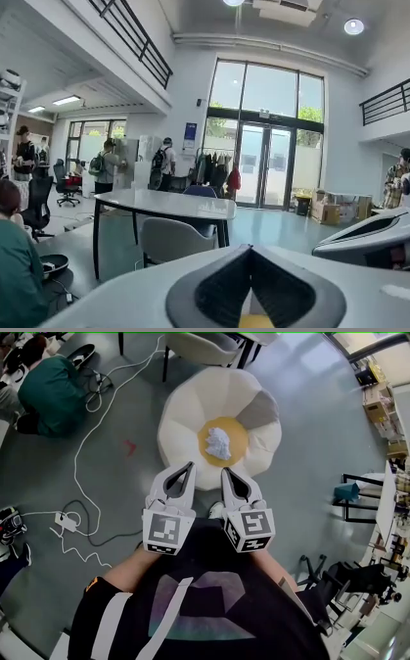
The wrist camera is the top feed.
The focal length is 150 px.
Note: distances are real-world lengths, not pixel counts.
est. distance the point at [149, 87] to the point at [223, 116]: 1.9 m
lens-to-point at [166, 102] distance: 3.8 m
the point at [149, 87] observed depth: 3.1 m
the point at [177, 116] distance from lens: 3.9 m
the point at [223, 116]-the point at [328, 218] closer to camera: the point at [328, 218]
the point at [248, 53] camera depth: 3.6 m
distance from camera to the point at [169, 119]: 4.0 m
